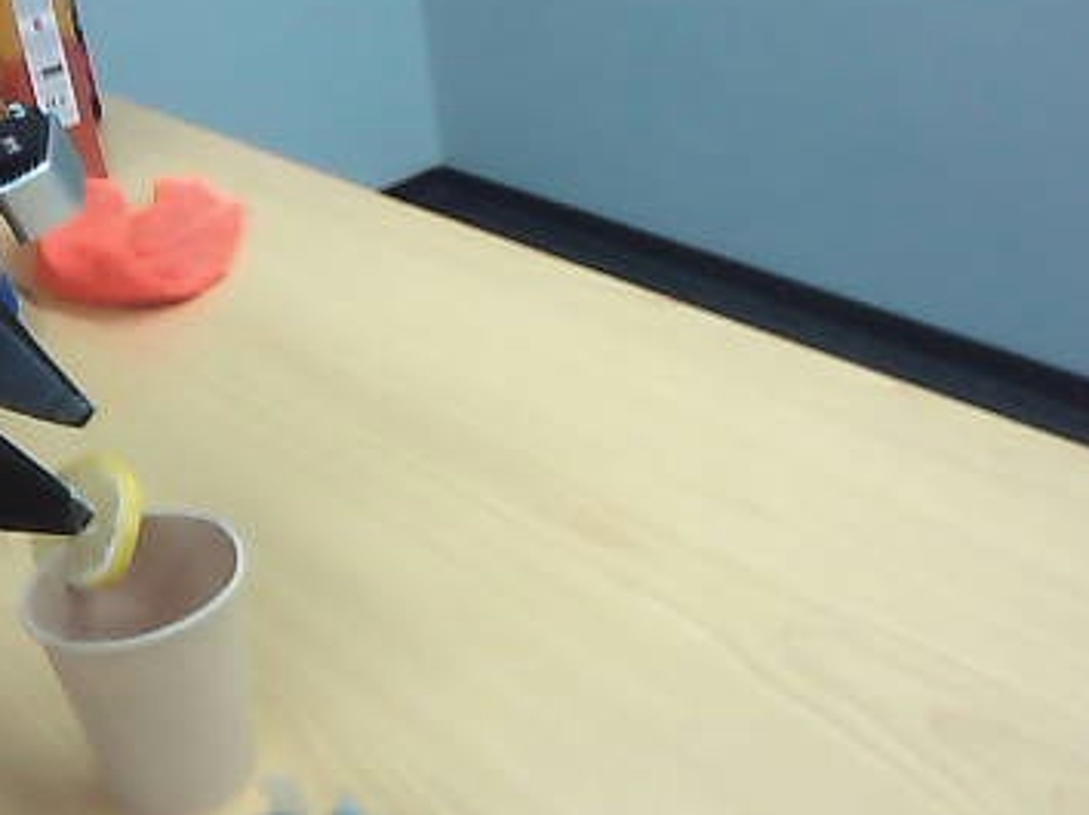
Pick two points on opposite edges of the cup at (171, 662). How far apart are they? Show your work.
Physical span ≈ 8.8 cm
Edges: (127, 572), (233, 790)
Apparent span = √((233 − 127)² + (790 − 572)²) = 242 px
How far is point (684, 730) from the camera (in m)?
0.521
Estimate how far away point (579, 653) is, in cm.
56.2
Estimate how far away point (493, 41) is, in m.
2.664
